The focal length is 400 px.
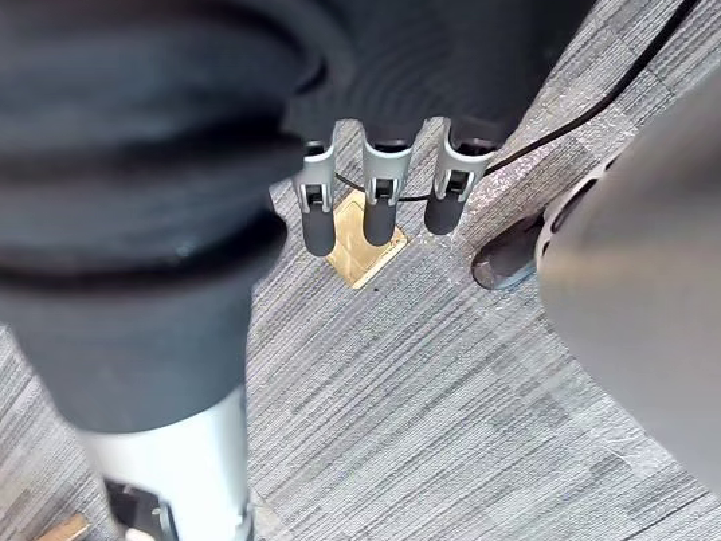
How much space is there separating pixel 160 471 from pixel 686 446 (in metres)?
0.160

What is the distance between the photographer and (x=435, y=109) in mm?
76

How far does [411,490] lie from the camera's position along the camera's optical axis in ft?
2.125

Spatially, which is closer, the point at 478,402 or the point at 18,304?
the point at 18,304

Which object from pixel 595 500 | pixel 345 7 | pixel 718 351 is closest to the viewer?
pixel 345 7

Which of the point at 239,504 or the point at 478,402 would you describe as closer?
the point at 239,504

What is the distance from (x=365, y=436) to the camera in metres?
0.659

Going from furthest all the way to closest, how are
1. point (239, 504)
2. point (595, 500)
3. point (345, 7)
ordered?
point (595, 500) > point (239, 504) > point (345, 7)

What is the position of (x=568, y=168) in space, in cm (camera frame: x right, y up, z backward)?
(28.0, 13.7, -55.4)

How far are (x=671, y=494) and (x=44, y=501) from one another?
1.154 meters

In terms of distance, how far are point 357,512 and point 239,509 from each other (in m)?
0.698

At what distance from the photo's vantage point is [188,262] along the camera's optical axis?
5.5 centimetres

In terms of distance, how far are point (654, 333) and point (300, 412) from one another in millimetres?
620

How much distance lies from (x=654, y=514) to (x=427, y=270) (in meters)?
0.485

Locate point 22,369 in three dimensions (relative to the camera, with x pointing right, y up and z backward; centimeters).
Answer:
(-67.7, -19.9, -81.2)

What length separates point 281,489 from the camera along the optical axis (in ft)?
2.315

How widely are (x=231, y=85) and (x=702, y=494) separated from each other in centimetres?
78.8

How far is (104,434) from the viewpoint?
6.4cm

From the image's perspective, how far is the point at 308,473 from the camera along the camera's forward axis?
69.0cm

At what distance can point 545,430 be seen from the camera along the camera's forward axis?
1.939ft

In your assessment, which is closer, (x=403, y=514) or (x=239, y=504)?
(x=239, y=504)

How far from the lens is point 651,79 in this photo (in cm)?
52.3

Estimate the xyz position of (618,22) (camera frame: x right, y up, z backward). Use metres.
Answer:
(0.320, 0.308, -0.520)
